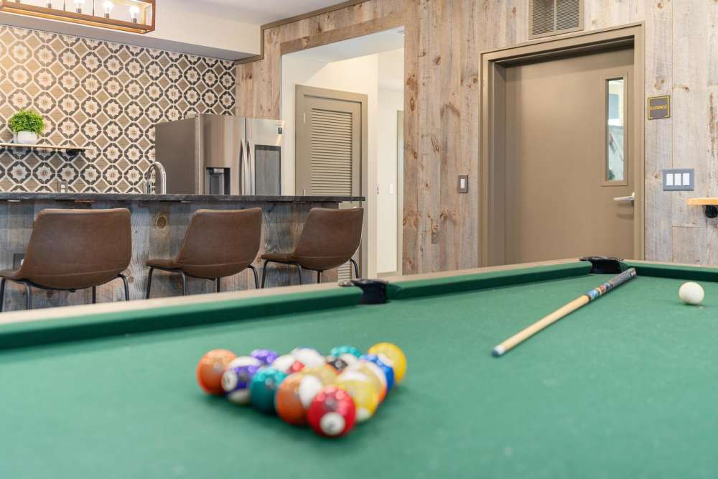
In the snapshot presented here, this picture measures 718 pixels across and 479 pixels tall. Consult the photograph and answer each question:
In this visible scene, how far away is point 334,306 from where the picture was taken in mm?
1601

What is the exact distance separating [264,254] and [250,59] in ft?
10.6

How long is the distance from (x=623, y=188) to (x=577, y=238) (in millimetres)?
438

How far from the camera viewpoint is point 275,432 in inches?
29.4

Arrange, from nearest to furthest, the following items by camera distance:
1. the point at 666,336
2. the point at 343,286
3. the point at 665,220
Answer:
the point at 666,336, the point at 343,286, the point at 665,220

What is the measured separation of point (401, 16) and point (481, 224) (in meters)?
1.78

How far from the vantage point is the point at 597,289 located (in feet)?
5.82

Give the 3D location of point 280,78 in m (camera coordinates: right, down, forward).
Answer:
(-0.74, -1.52, 6.18)

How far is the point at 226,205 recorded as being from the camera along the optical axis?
12.9ft

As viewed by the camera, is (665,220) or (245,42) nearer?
(665,220)

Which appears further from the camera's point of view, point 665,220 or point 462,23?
point 462,23

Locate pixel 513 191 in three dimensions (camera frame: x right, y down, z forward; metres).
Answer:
(1.08, -0.34, 4.58)

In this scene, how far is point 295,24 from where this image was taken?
6004 mm

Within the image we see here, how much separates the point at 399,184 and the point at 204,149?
3.35 meters

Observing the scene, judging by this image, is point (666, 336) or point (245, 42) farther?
point (245, 42)

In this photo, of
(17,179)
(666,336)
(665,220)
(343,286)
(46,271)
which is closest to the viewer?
(666,336)

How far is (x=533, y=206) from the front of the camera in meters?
4.46

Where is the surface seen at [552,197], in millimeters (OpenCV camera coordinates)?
(1292, -283, 4359)

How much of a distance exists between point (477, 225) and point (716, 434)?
150 inches

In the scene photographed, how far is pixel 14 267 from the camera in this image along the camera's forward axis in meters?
3.17

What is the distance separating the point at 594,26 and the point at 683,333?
3.10 metres

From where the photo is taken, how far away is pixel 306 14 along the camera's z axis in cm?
584

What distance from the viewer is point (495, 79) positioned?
4488 mm
